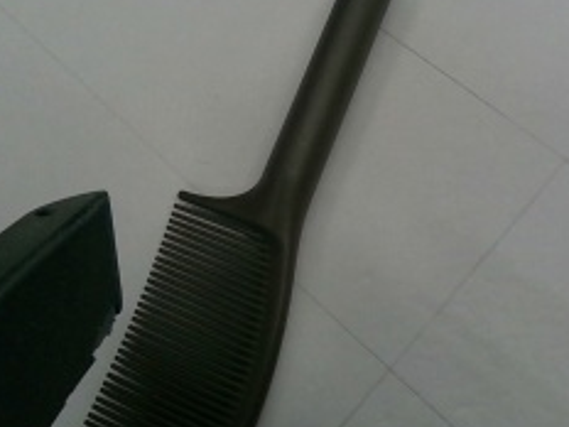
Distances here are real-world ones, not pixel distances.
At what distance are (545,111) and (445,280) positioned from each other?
71mm

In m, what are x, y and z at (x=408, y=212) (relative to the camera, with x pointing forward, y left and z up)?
(0.180, -0.043, 0.001)

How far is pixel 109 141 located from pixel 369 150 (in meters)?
0.098

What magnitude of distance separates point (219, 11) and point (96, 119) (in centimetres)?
6.4

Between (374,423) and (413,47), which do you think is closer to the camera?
(374,423)

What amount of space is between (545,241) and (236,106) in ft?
0.391

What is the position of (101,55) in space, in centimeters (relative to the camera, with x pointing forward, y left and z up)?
(21.7, 7.3, 6.4)

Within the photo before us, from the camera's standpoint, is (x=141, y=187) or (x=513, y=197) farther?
(x=141, y=187)

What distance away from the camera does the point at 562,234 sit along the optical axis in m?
0.170

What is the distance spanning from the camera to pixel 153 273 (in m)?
0.189

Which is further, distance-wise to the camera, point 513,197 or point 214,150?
point 214,150

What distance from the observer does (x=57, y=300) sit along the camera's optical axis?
0.077m

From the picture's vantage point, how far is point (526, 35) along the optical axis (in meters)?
0.189

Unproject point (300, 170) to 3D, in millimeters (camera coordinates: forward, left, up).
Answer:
(176, -6, 14)

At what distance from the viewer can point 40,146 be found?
211 mm

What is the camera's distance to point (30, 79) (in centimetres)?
22.0

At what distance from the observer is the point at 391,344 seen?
0.561 feet

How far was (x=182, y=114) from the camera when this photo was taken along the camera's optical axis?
204 millimetres

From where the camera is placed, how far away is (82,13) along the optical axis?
0.224 metres

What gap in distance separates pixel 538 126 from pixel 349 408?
0.115 meters

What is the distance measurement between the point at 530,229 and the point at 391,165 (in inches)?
2.02
